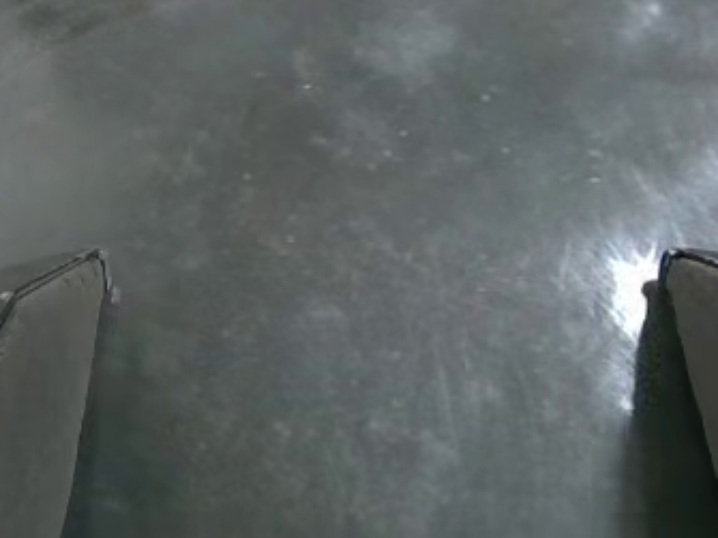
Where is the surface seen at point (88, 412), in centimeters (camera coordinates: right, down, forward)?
(-3.3, 1.7, 10.2)

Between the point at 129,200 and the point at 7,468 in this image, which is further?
the point at 129,200

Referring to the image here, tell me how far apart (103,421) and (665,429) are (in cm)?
6.6

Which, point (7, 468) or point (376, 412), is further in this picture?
point (376, 412)

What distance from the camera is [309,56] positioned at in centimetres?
12.7

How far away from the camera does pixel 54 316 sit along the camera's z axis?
0.086 m

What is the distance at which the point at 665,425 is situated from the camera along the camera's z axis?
101mm

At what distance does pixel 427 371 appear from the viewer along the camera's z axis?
0.342 ft

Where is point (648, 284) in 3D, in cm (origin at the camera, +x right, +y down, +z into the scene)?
(3.6, 0.2, 10.9)

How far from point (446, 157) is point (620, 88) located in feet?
0.094

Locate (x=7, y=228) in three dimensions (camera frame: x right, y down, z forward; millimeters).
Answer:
(-48, -5, 112)

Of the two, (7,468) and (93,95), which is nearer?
(7,468)

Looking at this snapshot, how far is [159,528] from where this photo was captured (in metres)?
0.096

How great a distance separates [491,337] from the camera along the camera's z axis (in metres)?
0.106

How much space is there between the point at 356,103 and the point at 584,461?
0.057 m

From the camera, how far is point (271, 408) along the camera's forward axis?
0.335 feet

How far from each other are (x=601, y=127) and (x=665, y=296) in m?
0.027

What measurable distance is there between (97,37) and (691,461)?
102mm

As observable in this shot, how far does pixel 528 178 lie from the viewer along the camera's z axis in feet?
0.381

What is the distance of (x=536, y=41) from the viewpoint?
127mm
